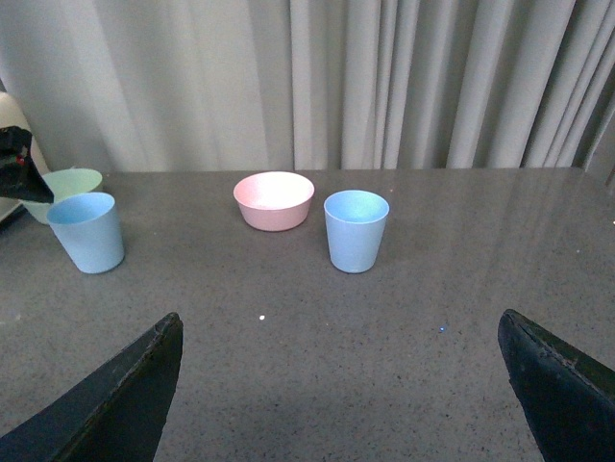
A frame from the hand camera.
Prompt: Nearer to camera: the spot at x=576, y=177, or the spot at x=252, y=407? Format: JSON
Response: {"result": "spot at x=252, y=407"}

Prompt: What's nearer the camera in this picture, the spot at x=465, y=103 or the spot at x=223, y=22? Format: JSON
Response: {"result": "spot at x=223, y=22"}

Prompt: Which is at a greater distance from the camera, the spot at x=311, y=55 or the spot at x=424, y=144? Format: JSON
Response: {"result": "spot at x=424, y=144"}

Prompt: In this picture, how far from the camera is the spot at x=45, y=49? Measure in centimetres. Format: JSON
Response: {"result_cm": 62}

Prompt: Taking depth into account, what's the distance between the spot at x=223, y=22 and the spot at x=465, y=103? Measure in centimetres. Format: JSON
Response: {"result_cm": 43}

